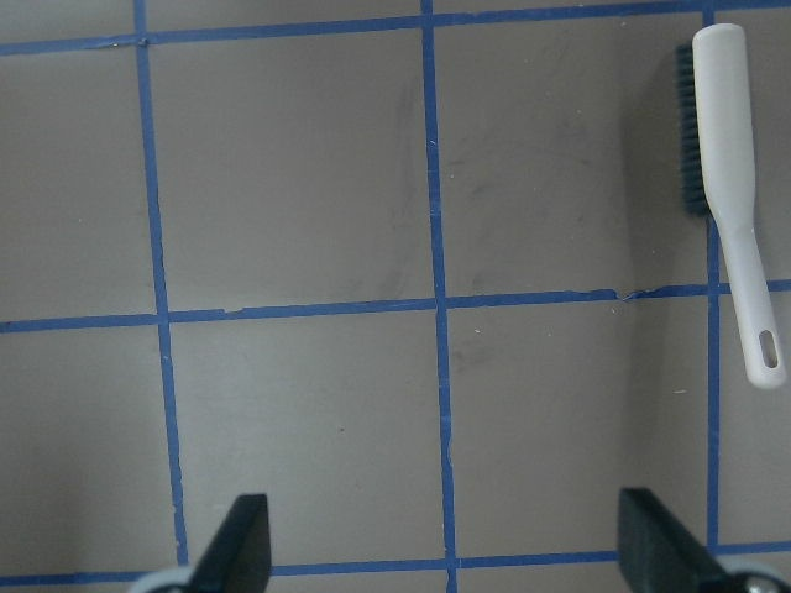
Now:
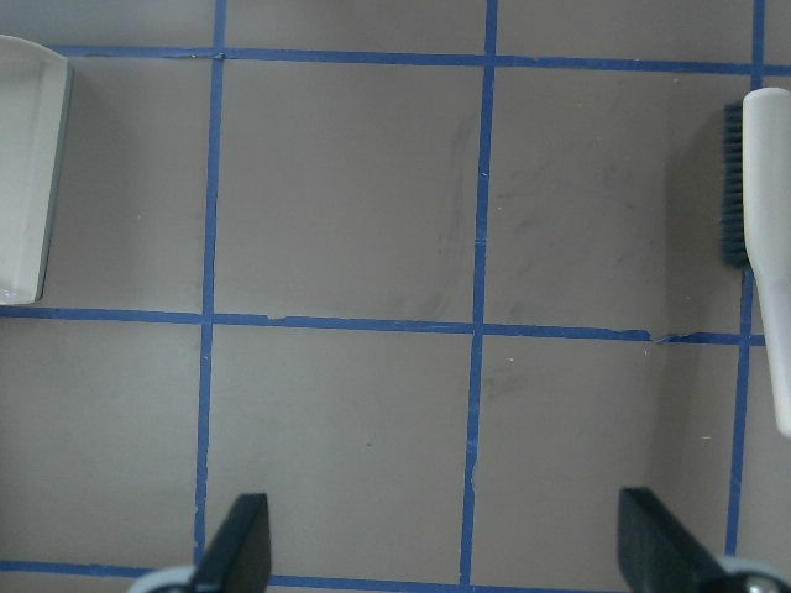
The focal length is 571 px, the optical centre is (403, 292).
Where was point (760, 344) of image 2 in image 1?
[728, 292]
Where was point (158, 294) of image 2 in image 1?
[110, 298]
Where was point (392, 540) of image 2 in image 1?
[374, 521]
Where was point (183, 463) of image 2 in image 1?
[156, 466]
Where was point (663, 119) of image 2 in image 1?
[613, 67]
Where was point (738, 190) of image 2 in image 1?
[694, 136]
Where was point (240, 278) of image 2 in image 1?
[191, 274]
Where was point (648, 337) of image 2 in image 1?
[614, 296]
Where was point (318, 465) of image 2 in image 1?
[292, 454]
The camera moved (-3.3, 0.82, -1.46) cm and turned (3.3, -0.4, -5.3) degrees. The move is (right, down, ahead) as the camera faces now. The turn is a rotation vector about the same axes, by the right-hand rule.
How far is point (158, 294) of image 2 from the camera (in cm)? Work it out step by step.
Same point in image 1: (110, 298)
Lens distortion: small
Corrected for the turn = (110, 298) rotated by (-3.3, 0.4, 5.3) degrees = (114, 304)
Disparity in x = 114 - 158 = -44 px
Pixels from centre = 114 - 403 = -289 px
Depth = (focal length * move right - pixels from centre * move ahead) / disparity = (571 * (-3.3) - (-289) * (-1.46)) / (-44) = (-1884.3 - 421.94) / (-44) = -2306.24 / (-44) = 52.4 cm
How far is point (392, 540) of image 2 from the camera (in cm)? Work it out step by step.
Same point in image 1: (374, 521)
Lens distortion: small
Corrected for the turn = (374, 521) rotated by (-3.3, 0.4, 5.3) degrees = (354, 556)
Disparity in x = 354 - 392 = -38 px
Pixels from centre = 354 - 403 = -49 px
Depth = (focal length * move right - pixels from centre * move ahead) / disparity = (571 * (-3.3) - (-49) * (-1.46)) / (-38) = (-1884.3 - 71.54) / (-38) = -1955.84 / (-38) = 51.5 cm
